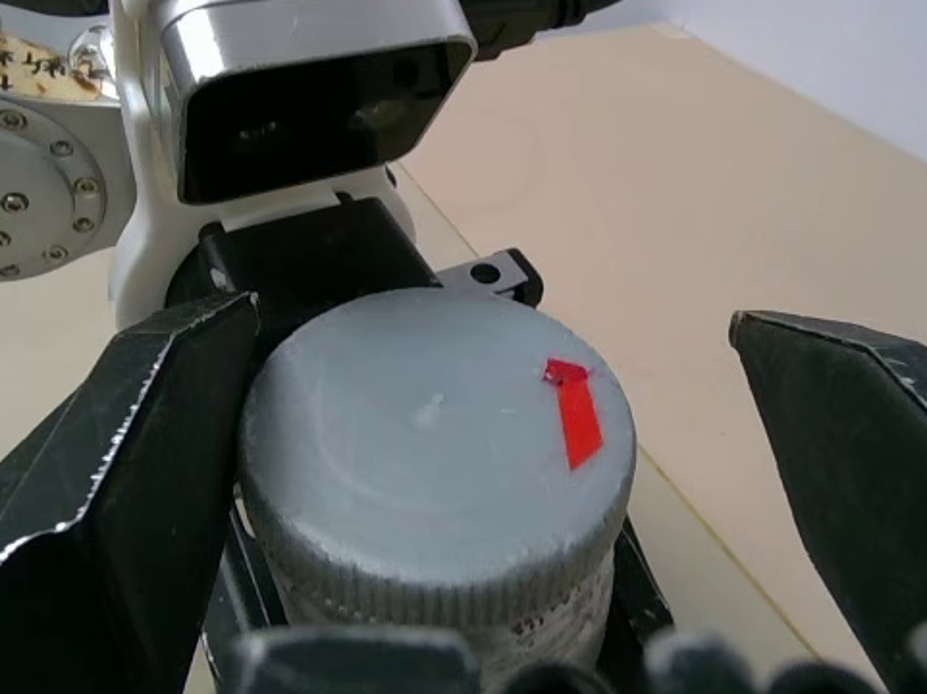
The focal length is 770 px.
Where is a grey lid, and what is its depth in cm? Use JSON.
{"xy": [413, 490], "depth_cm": 8.3}
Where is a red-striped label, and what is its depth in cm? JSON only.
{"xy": [581, 427], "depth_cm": 9.0}
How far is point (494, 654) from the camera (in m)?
0.079
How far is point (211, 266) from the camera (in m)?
0.138
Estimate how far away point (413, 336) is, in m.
0.101
